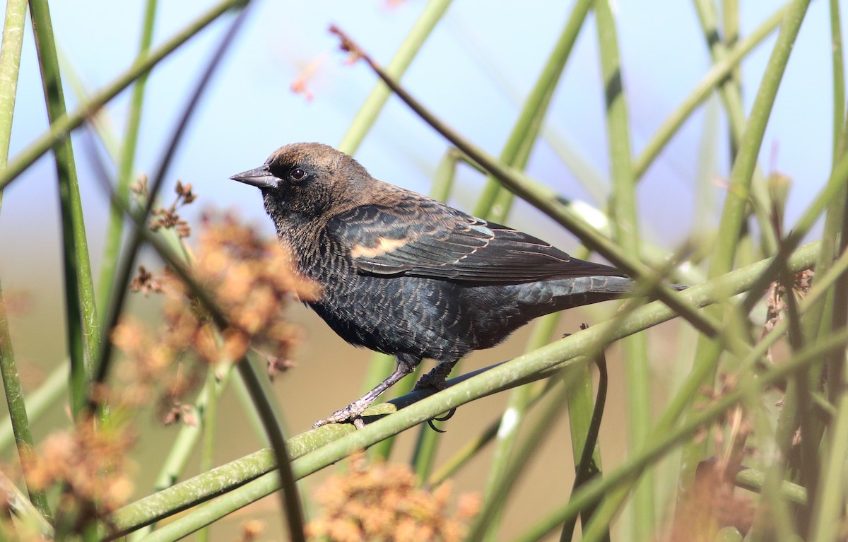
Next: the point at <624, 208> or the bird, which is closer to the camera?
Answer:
the point at <624, 208>
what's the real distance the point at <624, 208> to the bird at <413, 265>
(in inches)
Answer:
approx. 5.9 inches
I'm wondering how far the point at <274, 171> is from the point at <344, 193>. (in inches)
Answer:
approx. 1.4 inches
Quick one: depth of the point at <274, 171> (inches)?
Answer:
approx. 22.7 inches
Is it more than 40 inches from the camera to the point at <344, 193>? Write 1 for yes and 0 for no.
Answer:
0
